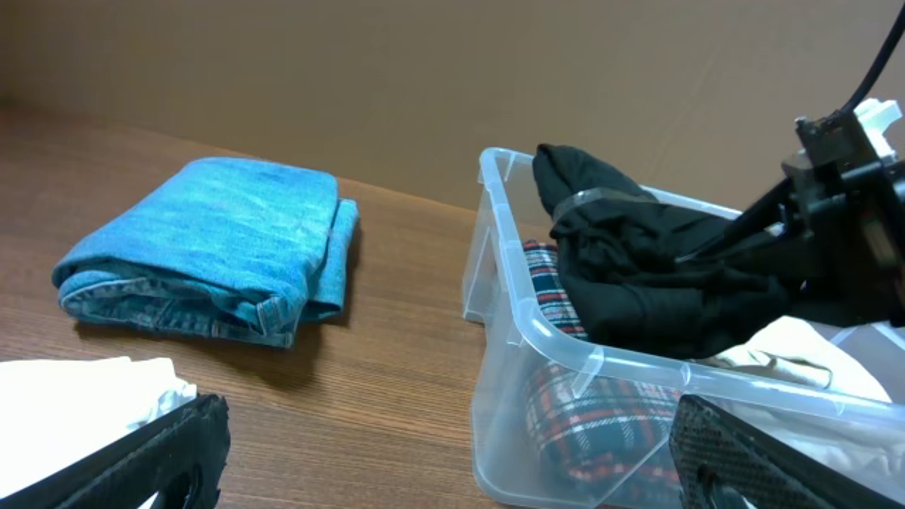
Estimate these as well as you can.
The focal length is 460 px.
If the image were cropped to keep only x >= width / 2, would the part of the plaid cloth seen at (596, 431) be cut out?
(1) no
(2) yes
1
If you covered the left half of this photo with your hand, would most of the plaid cloth seen at (596, 431) still be visible?
(1) no
(2) yes
2
